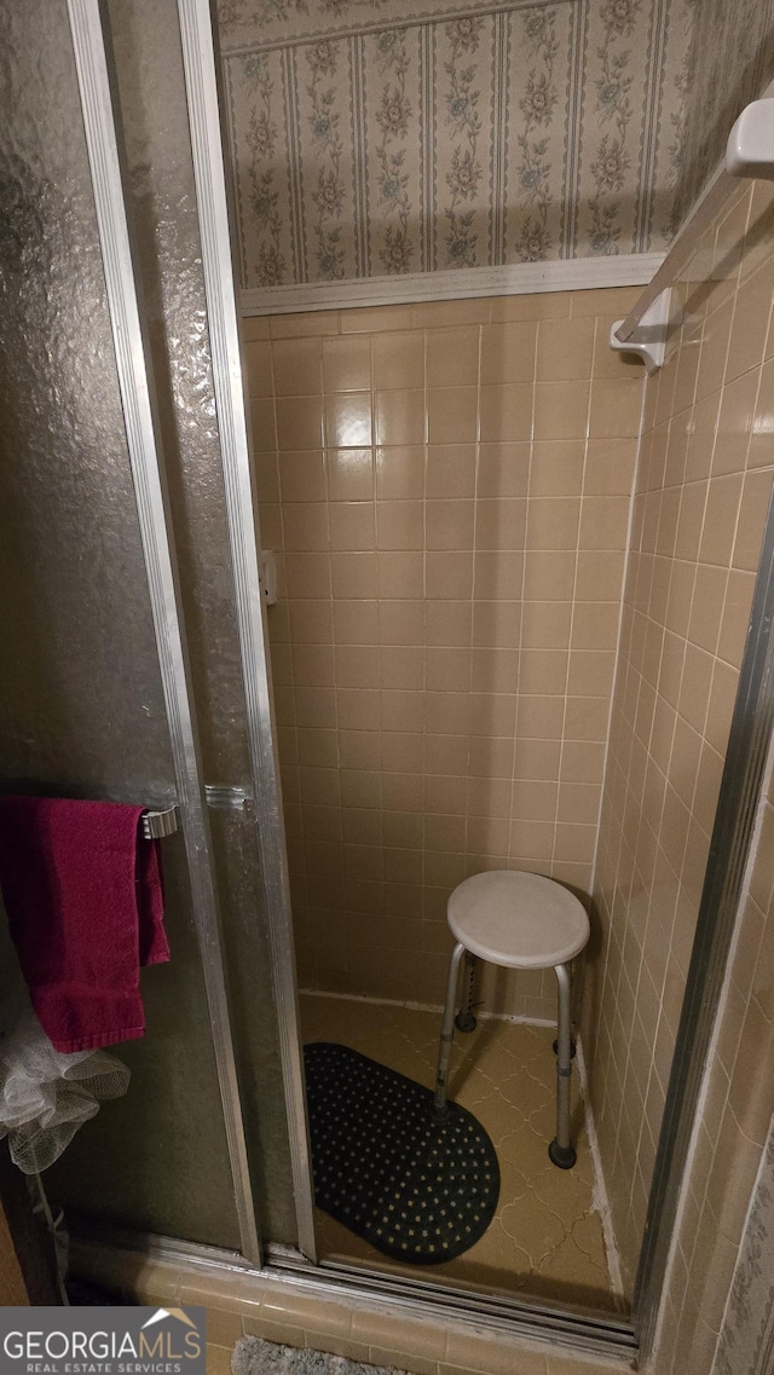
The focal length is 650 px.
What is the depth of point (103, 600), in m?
0.815
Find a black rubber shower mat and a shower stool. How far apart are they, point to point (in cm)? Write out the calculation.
Black rubber shower mat: pixel (398, 1157), depth ≈ 129.9 cm
Shower stool: pixel (514, 943), depth ≈ 124.0 cm
Offset in the image plane ≈ 50.6 cm
Depth offset = 129.9 − 124.0 = 5.9 cm
Distance = √(offset in the image plane² + depth offset²) = √(50.6² + 5.9²) = 50.9 cm
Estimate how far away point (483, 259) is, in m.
1.216
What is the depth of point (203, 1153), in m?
1.022
